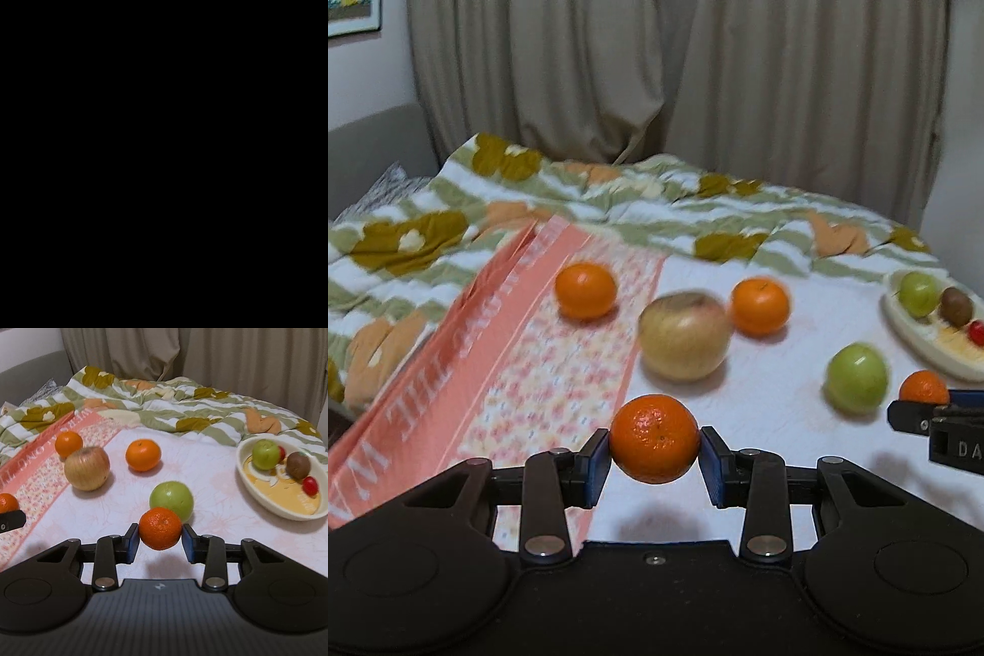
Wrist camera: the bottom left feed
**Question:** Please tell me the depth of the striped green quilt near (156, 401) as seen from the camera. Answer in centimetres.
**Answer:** 89.6

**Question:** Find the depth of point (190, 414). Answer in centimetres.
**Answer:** 85.8

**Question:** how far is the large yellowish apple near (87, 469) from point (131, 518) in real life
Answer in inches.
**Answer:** 3.6

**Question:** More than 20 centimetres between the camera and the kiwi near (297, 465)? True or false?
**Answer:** True

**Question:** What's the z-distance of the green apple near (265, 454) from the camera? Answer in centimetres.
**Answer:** 27.6

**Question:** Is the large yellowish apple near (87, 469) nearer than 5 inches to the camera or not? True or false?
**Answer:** False

